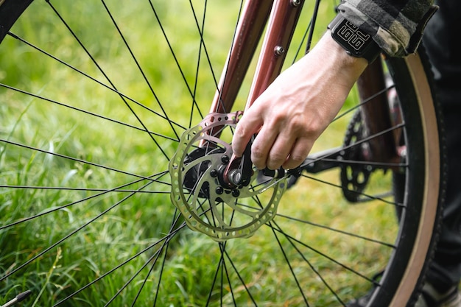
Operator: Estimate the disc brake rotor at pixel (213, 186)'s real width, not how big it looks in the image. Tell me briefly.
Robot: Somewhere near 15.1 centimeters.
